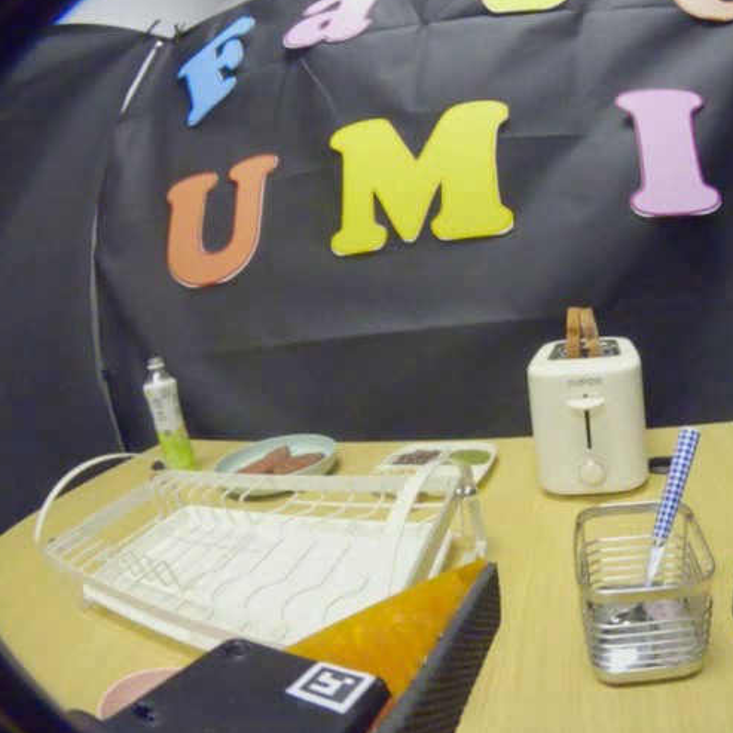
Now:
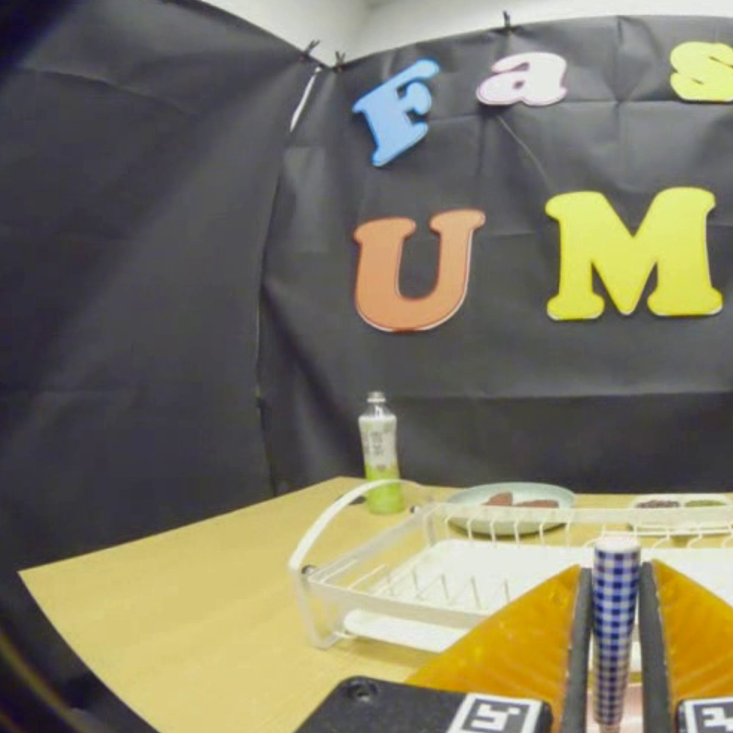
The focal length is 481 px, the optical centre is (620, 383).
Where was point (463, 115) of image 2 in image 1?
[271, 63]
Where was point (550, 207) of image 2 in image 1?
[335, 139]
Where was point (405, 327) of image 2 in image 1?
[208, 282]
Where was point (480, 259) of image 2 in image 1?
[272, 202]
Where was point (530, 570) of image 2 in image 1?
[230, 544]
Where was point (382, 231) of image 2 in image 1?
[190, 188]
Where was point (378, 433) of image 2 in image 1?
[158, 399]
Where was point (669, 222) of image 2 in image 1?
[456, 139]
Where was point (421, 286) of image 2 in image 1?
[220, 237]
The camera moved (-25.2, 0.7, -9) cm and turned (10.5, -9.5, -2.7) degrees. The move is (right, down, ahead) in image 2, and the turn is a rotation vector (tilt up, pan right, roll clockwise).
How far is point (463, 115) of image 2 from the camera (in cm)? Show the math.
Match in image 1: (271, 63)
Lens distortion: too large to triangulate
Depth: about 94.7 cm
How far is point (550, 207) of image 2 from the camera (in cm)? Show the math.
Match in image 1: (335, 139)
Lens distortion: too large to triangulate
Depth: about 94.5 cm
